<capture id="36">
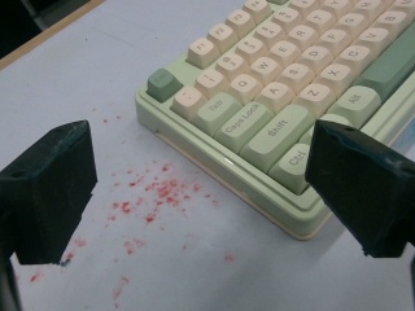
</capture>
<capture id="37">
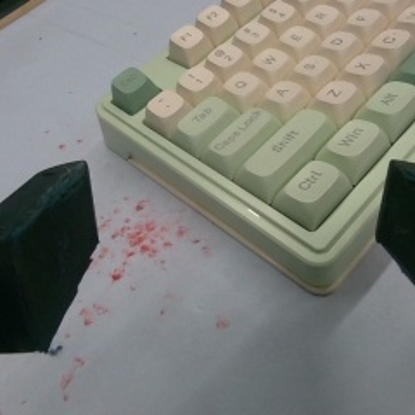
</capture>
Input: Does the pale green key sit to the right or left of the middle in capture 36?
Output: right
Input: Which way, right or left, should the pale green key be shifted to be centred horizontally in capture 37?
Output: left
